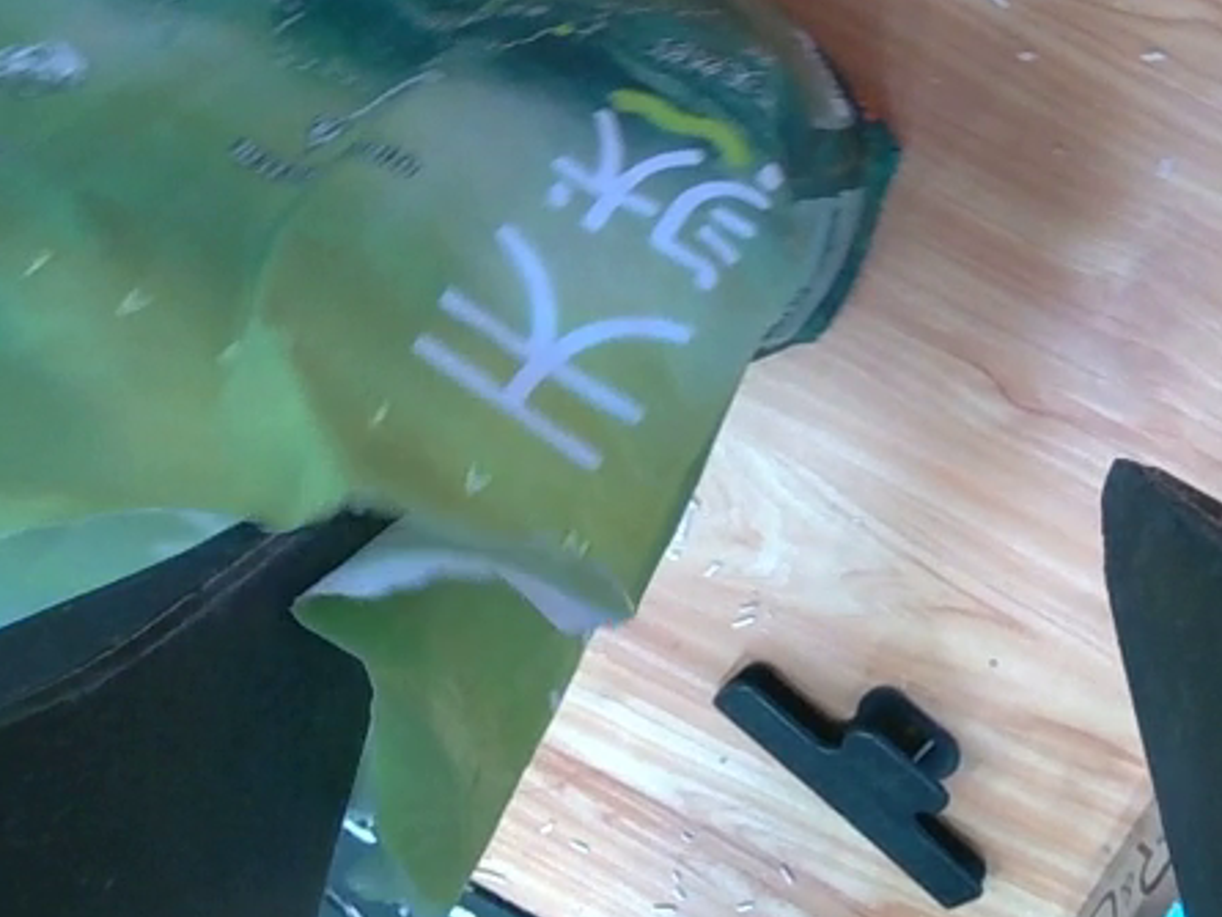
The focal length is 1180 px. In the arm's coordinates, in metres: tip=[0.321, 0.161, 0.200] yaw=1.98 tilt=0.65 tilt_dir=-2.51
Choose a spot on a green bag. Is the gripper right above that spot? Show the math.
Green bag: pixel (221, 168)
Spot straight below the gripper: (750, 420)
Gap right in the image ≈ -0.072 m
Gap up in the image ≈ 0.039 m
Image right, in the arm's axes = (cos(yaw), sin(yaw)) = (cos(1.98), sin(1.98)) = (-0.398, 0.917)
Image up, in the arm's axes = (-sin(yaw), cos(yaw)) = (-0.917, -0.398)
Move = gap right * image right + gap up * image up = -0.072 * (-0.398, 0.917) + 0.039 * (-0.917, -0.398) = (-0.007, -0.082) m
Target = tip + move = (0.321, 0.161) + (-0.007, -0.082) = (0.314, 0.079) m
Distance to move = sqrt((-0.007)^2 + (-0.082)^2) = 0.082 m
Lined up (within 0.02 m)? 0.082 >= 0.02, so no
